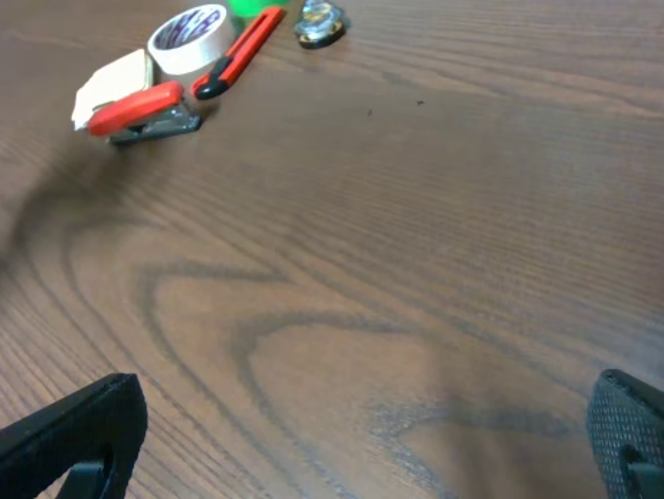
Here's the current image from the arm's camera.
please estimate depth for the red utility knife seen at (215,81)
A: 50.7 inches
B: 29.2 inches
C: 88.3 inches
D: 16.8 inches
=> D
Looking at the stapler seen at (151,116), how wide is it?
A: 0.5 inches
B: 0.3 inches
C: 0.9 inches
D: 1.6 inches
=> D
What depth does the camera see the stapler seen at (151,116) at?
A: 11.0 inches
B: 5.4 inches
C: 7.7 inches
D: 15.6 inches
=> D
If you stretched a string from the red utility knife seen at (215,81) straight to the stapler seen at (151,116), how long would it be?
A: 1.8 inches
B: 2.6 inches
C: 0.8 inches
D: 1.2 inches
=> B
